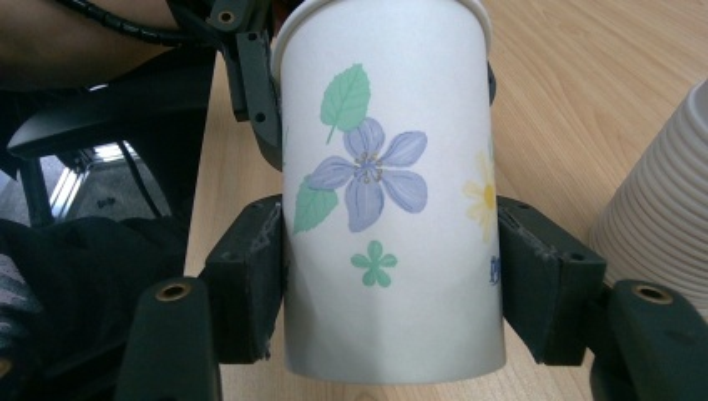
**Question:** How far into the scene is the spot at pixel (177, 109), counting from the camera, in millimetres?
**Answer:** roughly 380 millimeters

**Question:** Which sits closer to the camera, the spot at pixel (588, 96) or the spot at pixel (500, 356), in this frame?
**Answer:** the spot at pixel (500, 356)

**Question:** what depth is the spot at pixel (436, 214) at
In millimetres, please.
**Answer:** roughly 72 millimeters

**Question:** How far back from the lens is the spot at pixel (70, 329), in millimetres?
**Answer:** roughly 234 millimeters

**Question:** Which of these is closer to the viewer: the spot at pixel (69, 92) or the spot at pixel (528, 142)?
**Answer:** the spot at pixel (528, 142)

